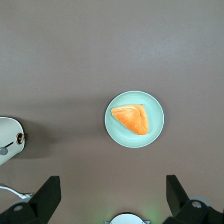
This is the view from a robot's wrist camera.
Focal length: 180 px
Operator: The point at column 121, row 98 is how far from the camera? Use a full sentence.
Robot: The range from the camera to the point at column 121, row 98 is 0.606 m.
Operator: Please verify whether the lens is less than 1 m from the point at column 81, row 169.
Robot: Yes
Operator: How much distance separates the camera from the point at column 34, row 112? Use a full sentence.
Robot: The camera is separated from the point at column 34, row 112 by 0.652 m.
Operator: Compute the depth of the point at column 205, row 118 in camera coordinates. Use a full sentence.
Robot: From the viewpoint of this photo, the point at column 205, row 118 is 0.606 m away.
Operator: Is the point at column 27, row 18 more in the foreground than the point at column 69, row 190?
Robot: Yes
